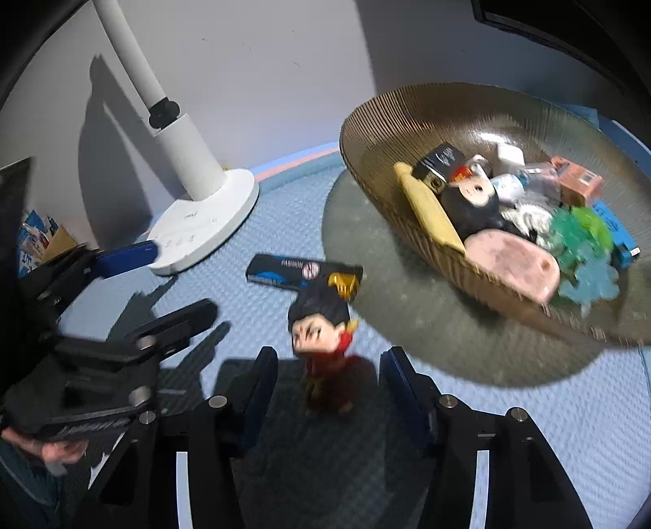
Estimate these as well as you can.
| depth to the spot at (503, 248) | 104 mm. |
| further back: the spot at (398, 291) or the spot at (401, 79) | The spot at (401, 79). |
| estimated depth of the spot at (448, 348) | 117 mm. |
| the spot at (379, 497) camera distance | 86 mm. |
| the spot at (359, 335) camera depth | 136 mm. |
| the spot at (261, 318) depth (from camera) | 160 mm. |
